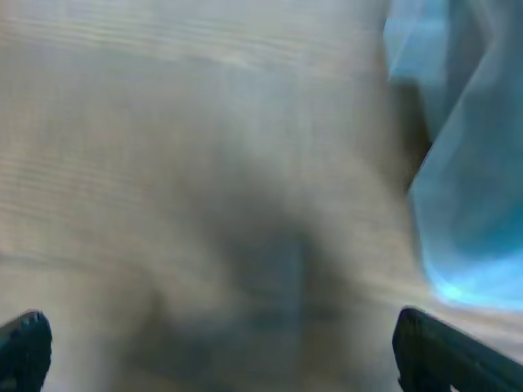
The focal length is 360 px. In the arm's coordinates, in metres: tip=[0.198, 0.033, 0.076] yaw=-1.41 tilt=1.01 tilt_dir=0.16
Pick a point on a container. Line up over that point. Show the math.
Container: pixel (490, 167)
Going straight down, the gripper lands at: (213, 369)
Gap right in the picture ≈ 0.104 m
Gap up in the picture ≈ 0.059 m
Picture right, in the arm's axes = (cos(yaw), sin(yaw)) = (cos(-1.41), sin(-1.41)) = (0.160, -0.987)
Picture up, in the arm's axes = (-sin(yaw), cos(yaw)) = (0.987, 0.160)
Move = gap right × picture right + gap up × picture up = 0.104 × (0.160, -0.987) + 0.059 × (0.987, 0.160) = (0.075, -0.093) m
New position = tip + move = (0.198, 0.033) + (0.075, -0.093) = (0.273, -0.060) m
Length of the move = √(0.075² + (-0.093)²) = 0.119 m
Lined up before the move (within 0.02 m)? 0.119 ≥ 0.02, so no
